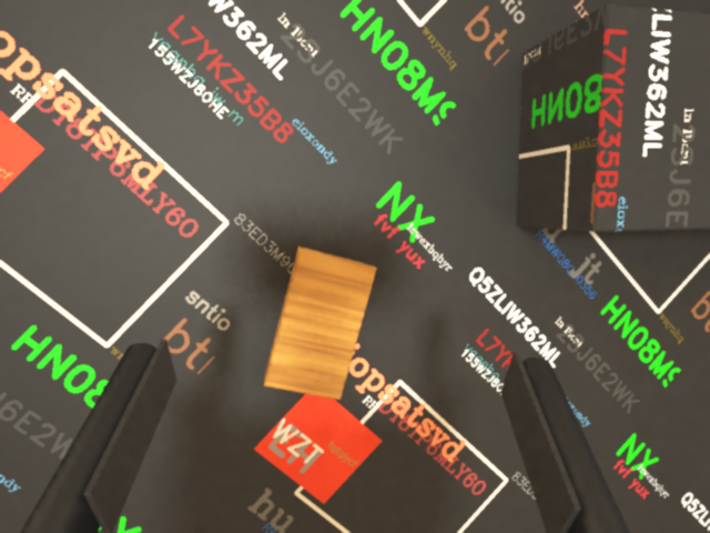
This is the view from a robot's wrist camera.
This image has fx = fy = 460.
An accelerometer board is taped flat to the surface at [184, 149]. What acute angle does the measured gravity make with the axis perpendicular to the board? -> 0°
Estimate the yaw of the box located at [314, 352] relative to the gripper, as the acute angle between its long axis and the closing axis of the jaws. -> 77°
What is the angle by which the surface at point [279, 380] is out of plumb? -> 90°
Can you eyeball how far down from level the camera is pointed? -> 76°
